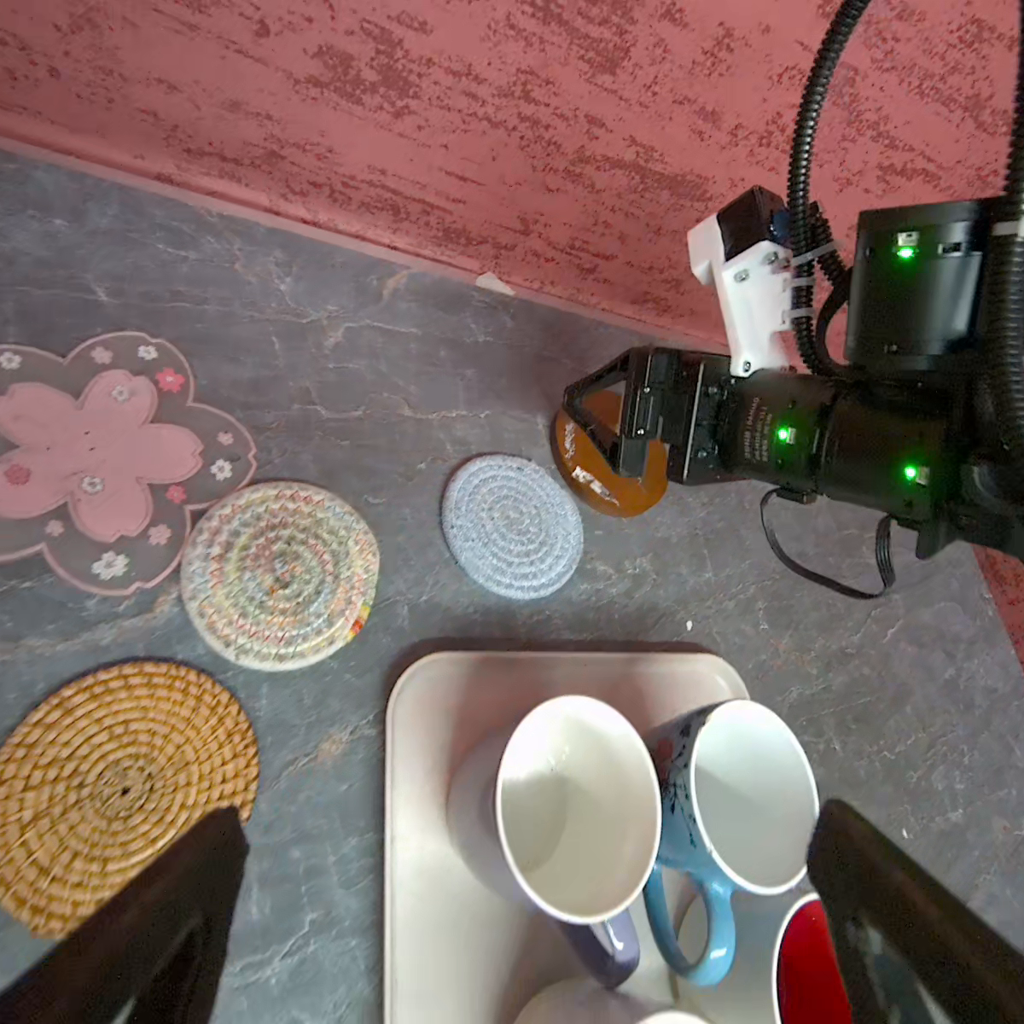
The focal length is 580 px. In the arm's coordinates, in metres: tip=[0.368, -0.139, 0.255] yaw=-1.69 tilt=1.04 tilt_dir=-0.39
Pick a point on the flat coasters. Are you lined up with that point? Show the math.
Flat coasters: pixel (117, 786)
Spot straight below the gripper: (318, 854)
Offset right in the picture ≈ -0.093 m
Offset up in the picture ≈ 0.025 m
Picture right, in the arm's axes = (cos(yaw), sin(yaw)) = (cos(-1.69), sin(-1.69)) = (-0.119, -0.993)
Picture up, in the arm's axes = (-sin(yaw), cos(yaw)) = (0.993, -0.119)
Move = offset right × picture right + offset up × picture up = -0.093 × (-0.119, -0.993) + 0.025 × (0.993, -0.119) = (0.036, 0.089) m
Goal = tip + move = (0.368, -0.139) + (0.036, 0.089) = (0.404, -0.050) m
Length of the move = √(0.036² + 0.089²) = 0.096 m
Lined up (within 0.02 m)? 0.096 ≥ 0.02, so no
